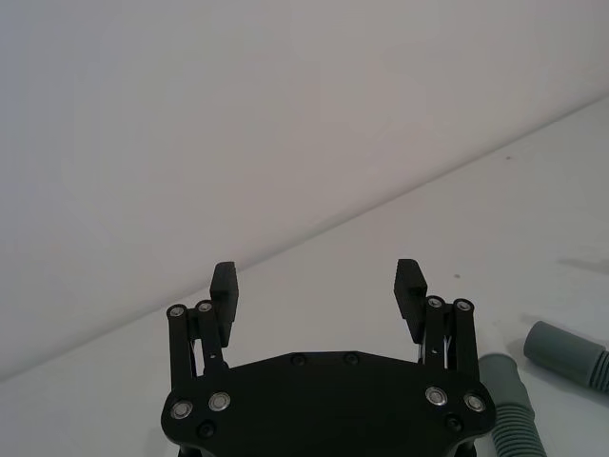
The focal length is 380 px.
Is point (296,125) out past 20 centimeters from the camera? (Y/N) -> Y.
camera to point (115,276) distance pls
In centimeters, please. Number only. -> 39.3
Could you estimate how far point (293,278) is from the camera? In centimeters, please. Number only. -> 37.2
